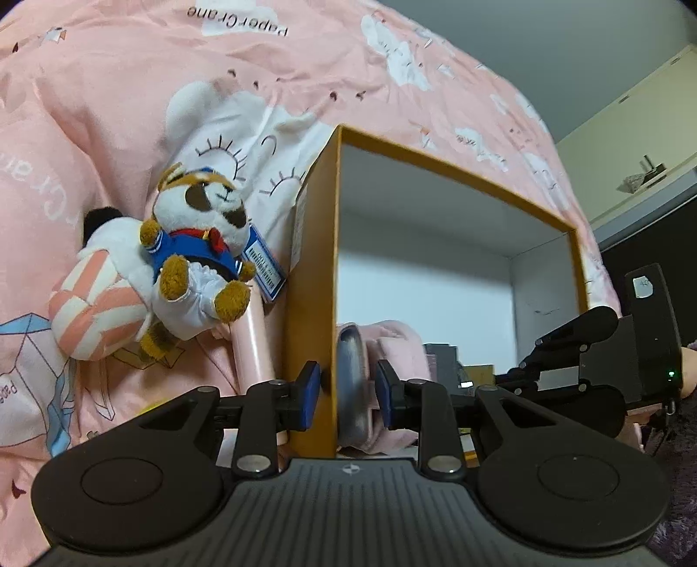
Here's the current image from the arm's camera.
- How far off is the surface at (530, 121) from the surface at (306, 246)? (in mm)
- 1215 mm
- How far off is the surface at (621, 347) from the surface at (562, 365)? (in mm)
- 62 mm
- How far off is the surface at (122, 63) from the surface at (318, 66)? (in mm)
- 303 mm
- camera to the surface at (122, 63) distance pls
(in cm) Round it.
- 17 cm
